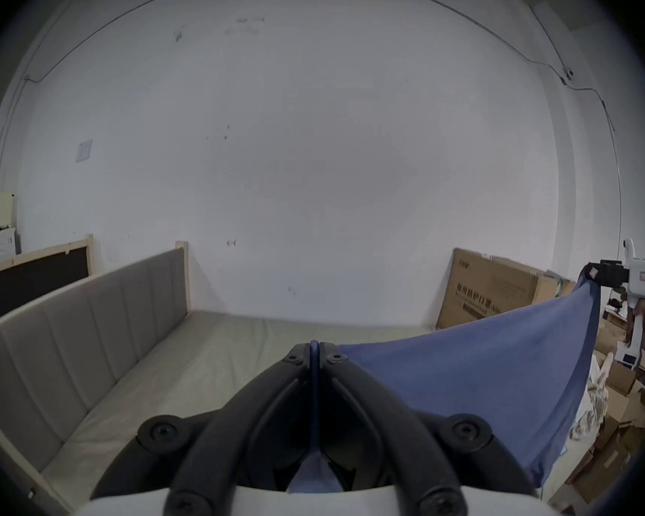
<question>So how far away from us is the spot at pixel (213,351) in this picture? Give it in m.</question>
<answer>That's 0.759 meters.</answer>
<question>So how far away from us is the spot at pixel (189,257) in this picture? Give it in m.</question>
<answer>That's 1.032 meters.</answer>
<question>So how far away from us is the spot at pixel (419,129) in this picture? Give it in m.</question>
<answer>That's 0.988 meters.</answer>
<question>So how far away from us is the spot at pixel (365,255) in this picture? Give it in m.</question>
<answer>That's 1.113 meters.</answer>
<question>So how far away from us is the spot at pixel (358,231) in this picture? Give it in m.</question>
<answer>That's 1.085 meters.</answer>
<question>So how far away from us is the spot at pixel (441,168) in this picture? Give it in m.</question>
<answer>That's 1.043 meters.</answer>
